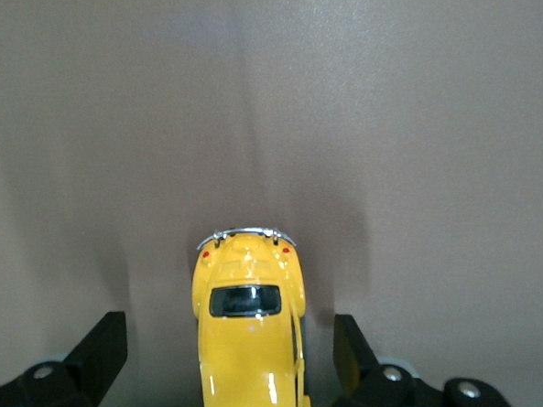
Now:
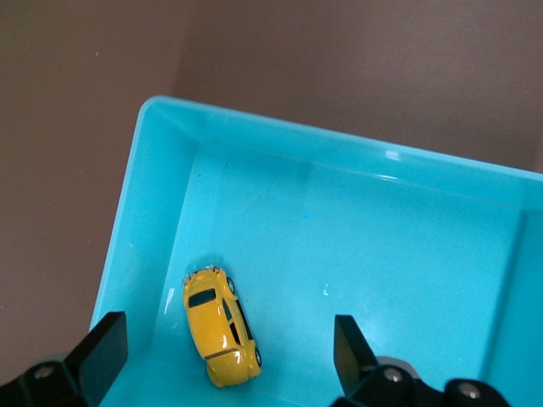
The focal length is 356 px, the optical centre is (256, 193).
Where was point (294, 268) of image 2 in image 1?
out of view
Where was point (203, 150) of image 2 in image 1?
out of view
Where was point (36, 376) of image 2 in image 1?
on the gripper
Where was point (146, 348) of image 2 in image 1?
out of view
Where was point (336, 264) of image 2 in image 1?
out of view
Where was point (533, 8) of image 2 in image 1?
[511, 113]
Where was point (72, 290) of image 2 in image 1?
out of view
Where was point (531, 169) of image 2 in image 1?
out of view
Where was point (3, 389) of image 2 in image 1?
on the gripper
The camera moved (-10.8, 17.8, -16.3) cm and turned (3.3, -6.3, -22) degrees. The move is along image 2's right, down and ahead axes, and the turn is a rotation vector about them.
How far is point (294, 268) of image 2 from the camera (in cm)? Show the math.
In image 1: out of view, so can't triangulate
Depth ≈ 32.6 cm
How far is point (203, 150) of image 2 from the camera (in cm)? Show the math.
In image 1: out of view, so can't triangulate
Depth ≈ 34.3 cm
